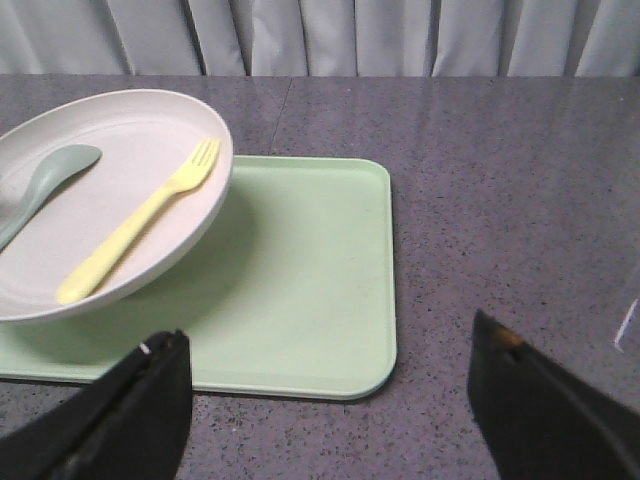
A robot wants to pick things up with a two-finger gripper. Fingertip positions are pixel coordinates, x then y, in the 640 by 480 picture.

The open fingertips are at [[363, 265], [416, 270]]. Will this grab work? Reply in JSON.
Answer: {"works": true}

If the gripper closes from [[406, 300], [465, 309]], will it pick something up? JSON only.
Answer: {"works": false, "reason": "misses"}

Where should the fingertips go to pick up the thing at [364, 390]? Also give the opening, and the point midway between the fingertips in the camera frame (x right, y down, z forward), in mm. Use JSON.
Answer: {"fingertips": [[372, 253], [406, 254]], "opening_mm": 27, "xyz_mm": [59, 21, 401]}

